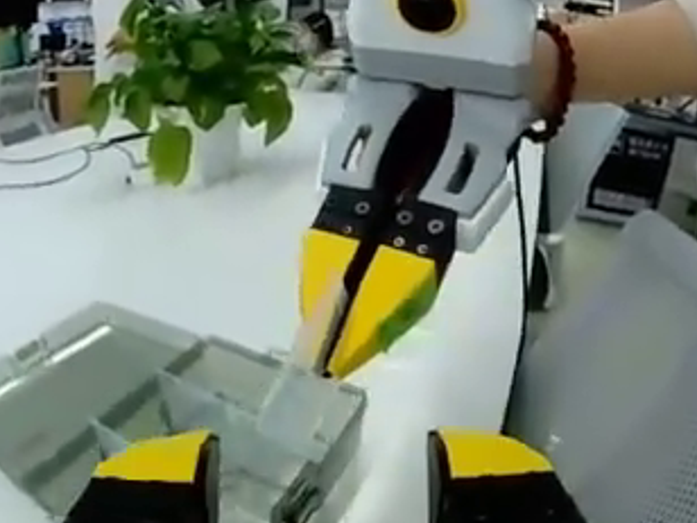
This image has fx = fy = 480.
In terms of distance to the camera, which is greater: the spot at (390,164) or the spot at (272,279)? the spot at (272,279)
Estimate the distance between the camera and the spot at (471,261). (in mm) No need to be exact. 532 mm
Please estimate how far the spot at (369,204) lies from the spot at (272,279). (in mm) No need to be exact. 308 mm
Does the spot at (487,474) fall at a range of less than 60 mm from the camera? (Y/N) N
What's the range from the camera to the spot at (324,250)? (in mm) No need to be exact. 166 mm
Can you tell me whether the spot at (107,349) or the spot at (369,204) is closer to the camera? the spot at (369,204)
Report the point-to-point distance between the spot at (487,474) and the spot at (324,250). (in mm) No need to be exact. 99 mm
